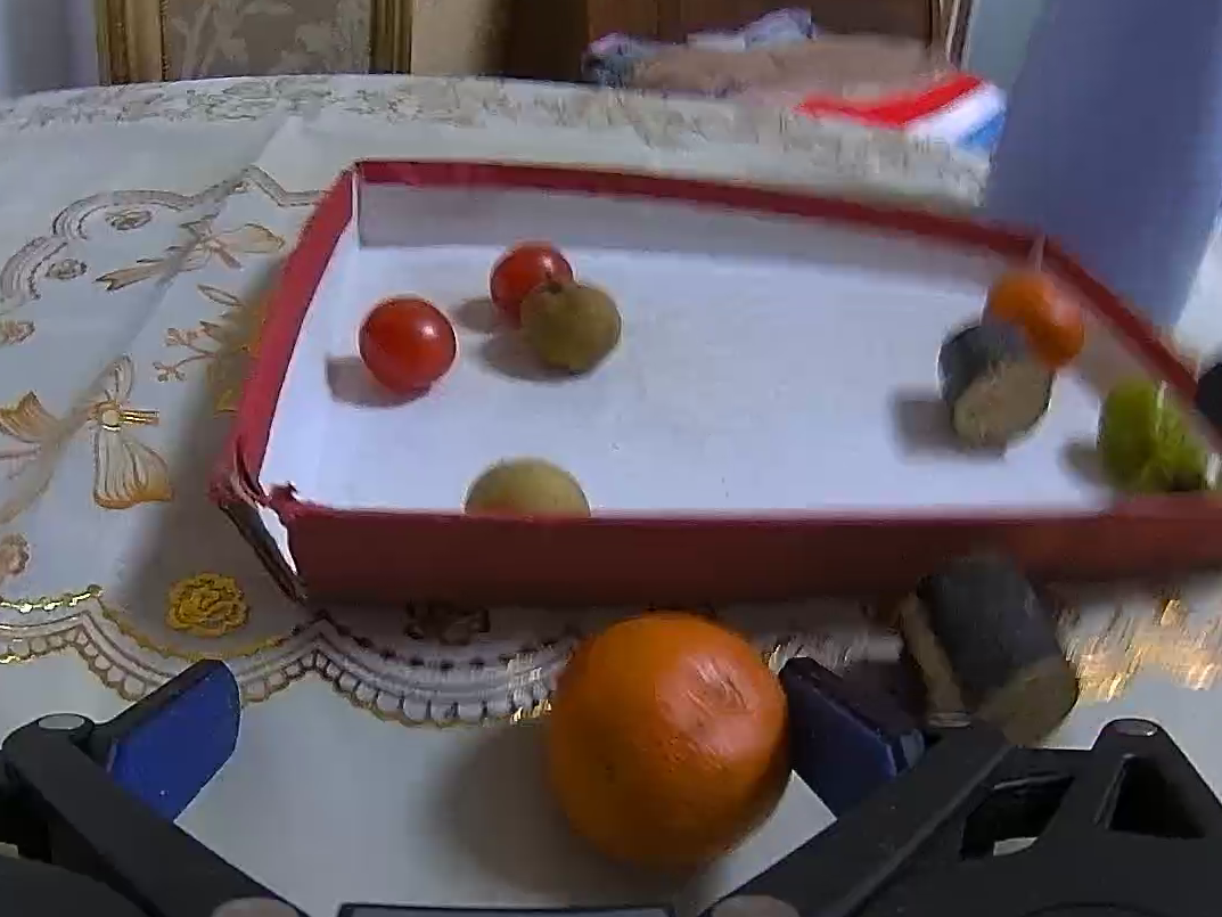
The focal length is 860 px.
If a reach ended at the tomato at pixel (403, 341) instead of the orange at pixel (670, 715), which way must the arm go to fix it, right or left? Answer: right
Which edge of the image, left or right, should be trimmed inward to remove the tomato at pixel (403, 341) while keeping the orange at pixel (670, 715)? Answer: left
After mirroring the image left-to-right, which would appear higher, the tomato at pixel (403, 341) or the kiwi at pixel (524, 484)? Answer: the tomato
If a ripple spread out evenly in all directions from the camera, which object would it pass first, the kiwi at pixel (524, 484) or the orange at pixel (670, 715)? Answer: the orange
